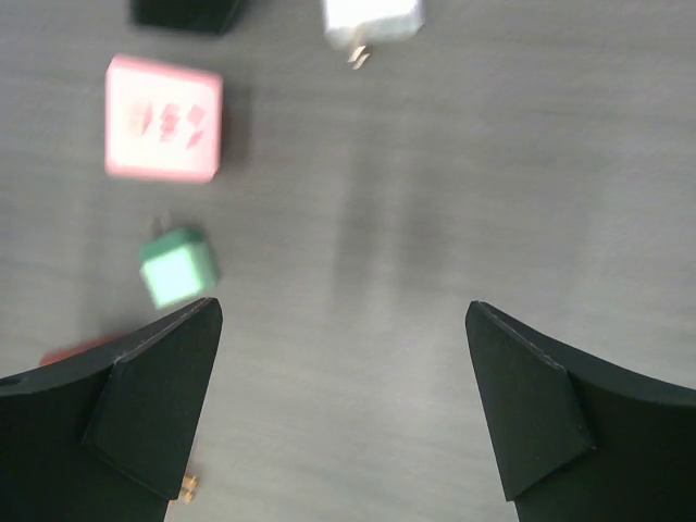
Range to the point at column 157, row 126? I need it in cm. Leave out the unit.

24.0

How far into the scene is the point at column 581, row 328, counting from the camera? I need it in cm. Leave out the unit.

26.0

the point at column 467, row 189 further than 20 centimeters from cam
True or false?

true

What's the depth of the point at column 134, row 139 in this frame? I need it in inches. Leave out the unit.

9.3

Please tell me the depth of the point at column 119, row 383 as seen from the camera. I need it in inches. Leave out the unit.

3.3

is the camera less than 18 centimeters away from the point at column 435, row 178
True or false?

false

